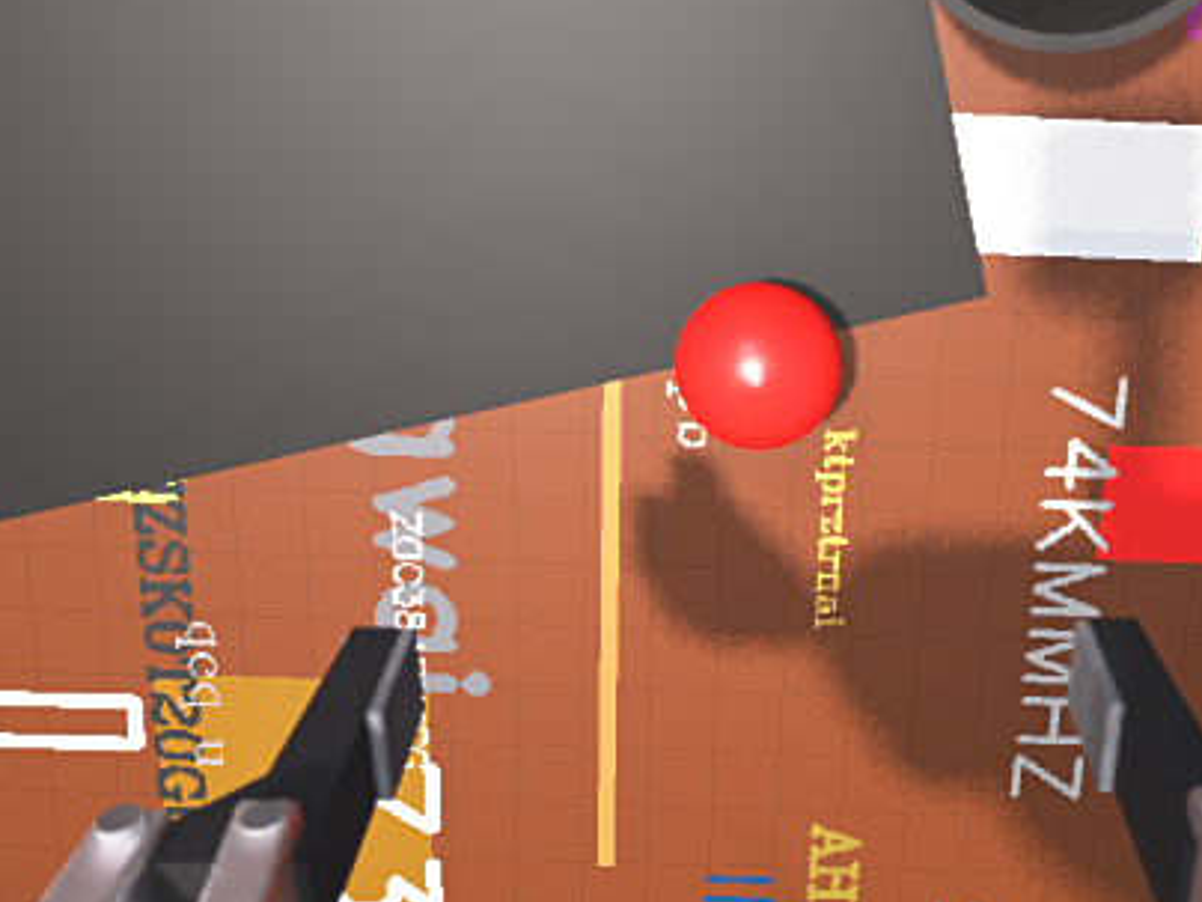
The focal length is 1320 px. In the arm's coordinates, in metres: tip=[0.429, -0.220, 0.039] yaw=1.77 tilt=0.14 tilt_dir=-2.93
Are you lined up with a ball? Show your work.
Ball: pixel (760, 364)
Going straight down, the gripper lands at: (748, 413)
Error right in the picture: about 0.002 m
Error up in the picture: about 0.012 m
Picture right, in the arm's axes = (cos(yaw), sin(yaw)) = (cos(1.77), sin(1.77)) = (-0.198, 0.980)
Picture up, in the arm's axes = (-sin(yaw), cos(yaw)) = (-0.980, -0.198)
Move = error right * picture right + error up * picture up = 0.002 * (-0.198, 0.980) + 0.012 * (-0.980, -0.198) = (-0.012, 0.000) m
Goal = tip + move = (0.429, -0.220) + (-0.012, 0.000) = (0.417, -0.220) m
Length of the move = sqrt((-0.012)^2 + 0.000^2) = 0.012 m
Lined up (within 0.02 m)? 0.012 < 0.02, so yes
